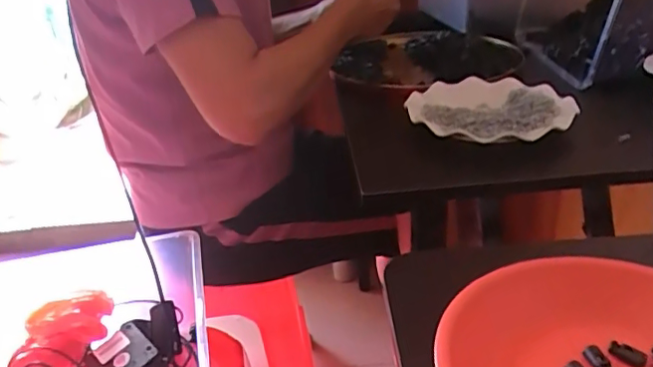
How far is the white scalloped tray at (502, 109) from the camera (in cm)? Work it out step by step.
Edges: (403, 106), (580, 112)
Actual size: about 20.8 cm
Size in pixels = sqrt((580 - 403)^2 + (112 - 106)^2) = 177 px
Focal length: about 560 px
Depth = focal length * actual size / size in pixels = 560 * 20.8 / 177 = 65.8 cm
